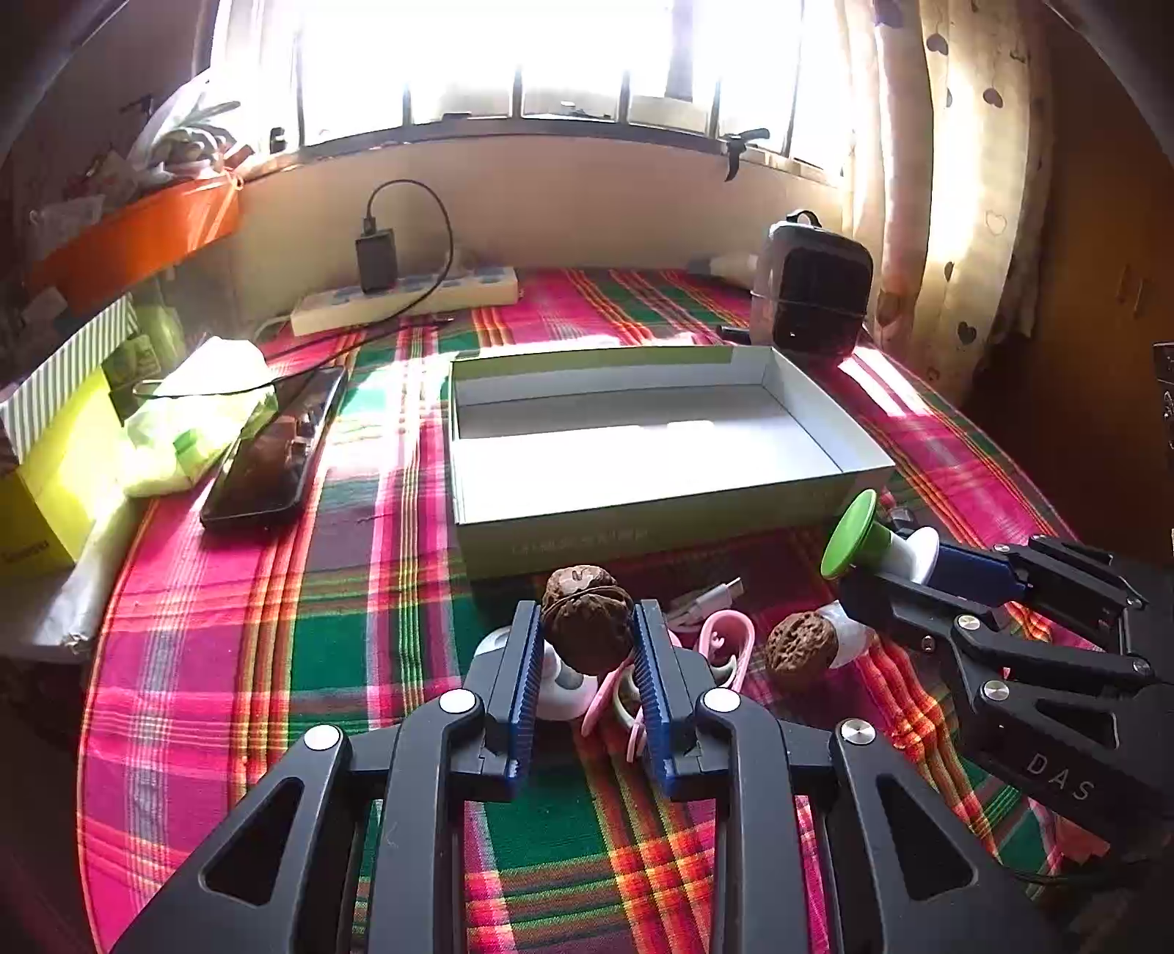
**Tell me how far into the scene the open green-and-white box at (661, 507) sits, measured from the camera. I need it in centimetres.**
The camera sees the open green-and-white box at (661, 507) at a depth of 19.1cm.

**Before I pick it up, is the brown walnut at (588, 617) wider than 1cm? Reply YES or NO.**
YES.

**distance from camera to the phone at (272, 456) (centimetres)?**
Judging by eye, the phone at (272, 456) is 24.4cm from the camera.

